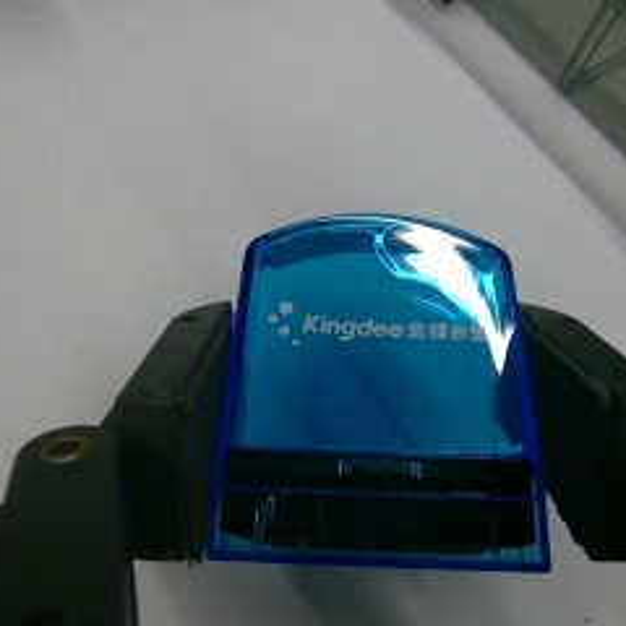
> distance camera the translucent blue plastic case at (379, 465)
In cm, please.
7.5cm
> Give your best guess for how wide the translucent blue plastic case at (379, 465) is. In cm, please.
4.3cm
